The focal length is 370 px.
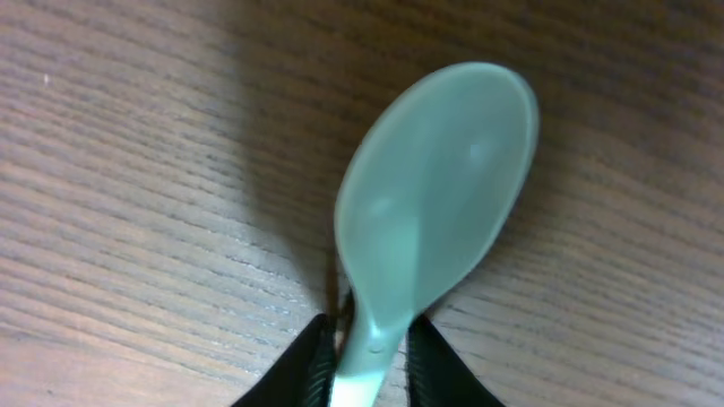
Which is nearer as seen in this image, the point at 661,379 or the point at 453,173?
the point at 453,173

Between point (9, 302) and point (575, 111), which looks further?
point (9, 302)

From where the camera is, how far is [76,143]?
3.18 inches

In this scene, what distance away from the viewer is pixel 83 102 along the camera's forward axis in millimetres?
76

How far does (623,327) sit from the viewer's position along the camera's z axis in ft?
0.312

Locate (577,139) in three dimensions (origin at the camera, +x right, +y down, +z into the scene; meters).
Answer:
(0.043, -0.013, 0.073)

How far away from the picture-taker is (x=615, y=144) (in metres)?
0.073

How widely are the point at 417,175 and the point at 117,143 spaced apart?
0.216 ft

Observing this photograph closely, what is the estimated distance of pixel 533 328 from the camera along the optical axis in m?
0.097

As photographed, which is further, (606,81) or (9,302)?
(9,302)

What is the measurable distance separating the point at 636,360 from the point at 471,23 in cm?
10.0

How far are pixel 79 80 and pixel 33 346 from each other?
0.094 meters

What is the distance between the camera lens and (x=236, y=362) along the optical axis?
112 mm

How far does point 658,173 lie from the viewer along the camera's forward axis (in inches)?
2.96

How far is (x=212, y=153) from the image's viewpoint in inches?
3.14

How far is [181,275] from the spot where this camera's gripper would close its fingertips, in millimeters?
50

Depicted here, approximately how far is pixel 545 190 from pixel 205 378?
0.374 feet

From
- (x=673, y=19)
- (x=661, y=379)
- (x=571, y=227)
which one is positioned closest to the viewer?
(x=673, y=19)

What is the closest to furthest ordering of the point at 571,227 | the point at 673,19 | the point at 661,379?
the point at 673,19
the point at 571,227
the point at 661,379

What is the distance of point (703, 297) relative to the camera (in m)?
0.089

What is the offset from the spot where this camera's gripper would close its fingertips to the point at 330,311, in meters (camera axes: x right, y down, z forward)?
(-0.008, -0.005, 0.004)

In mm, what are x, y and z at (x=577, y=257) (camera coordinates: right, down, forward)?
(50, 13, 86)

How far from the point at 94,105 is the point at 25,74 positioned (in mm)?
14

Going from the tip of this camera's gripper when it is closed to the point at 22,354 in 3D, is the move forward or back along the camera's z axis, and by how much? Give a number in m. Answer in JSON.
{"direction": "forward", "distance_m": 0.022}

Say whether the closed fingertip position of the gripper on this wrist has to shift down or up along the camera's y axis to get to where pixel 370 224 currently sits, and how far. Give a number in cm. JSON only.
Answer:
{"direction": "up", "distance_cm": 2.9}

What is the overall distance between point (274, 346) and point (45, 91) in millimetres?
83

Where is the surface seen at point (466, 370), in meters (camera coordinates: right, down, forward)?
(0.018, 0.030, 0.065)
